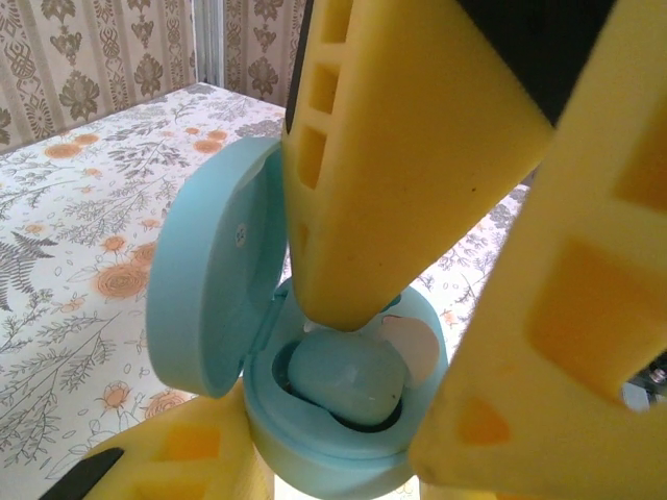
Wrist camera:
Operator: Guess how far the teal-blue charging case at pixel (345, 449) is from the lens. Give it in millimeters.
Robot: 64 mm
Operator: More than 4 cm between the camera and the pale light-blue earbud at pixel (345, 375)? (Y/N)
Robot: Y
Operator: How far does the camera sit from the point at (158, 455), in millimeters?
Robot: 60 mm
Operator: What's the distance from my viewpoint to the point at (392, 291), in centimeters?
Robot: 7.6 cm
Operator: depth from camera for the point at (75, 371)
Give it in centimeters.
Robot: 29.7 cm
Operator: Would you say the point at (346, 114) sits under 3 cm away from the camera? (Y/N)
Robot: N
